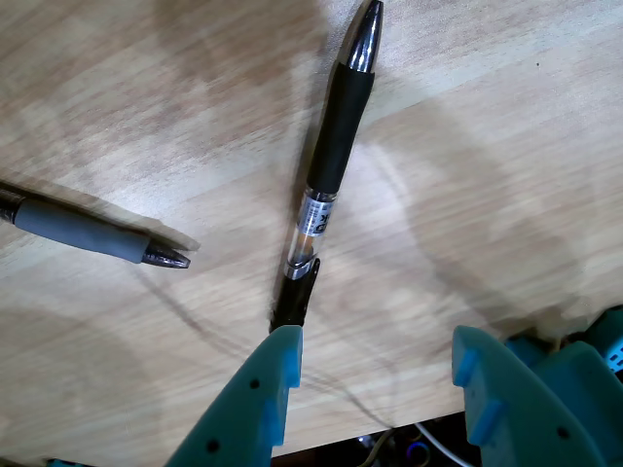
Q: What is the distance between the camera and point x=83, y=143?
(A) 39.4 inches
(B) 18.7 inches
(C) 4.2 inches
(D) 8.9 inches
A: C
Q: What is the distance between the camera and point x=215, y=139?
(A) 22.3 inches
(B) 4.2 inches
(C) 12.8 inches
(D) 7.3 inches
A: B
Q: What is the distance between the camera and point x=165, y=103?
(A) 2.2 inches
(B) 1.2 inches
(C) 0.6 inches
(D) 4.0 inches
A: D
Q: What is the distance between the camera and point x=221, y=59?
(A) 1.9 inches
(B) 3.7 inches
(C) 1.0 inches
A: B
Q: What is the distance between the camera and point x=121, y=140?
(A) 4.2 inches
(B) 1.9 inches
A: A
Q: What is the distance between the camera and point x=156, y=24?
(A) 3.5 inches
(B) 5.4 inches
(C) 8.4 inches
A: A
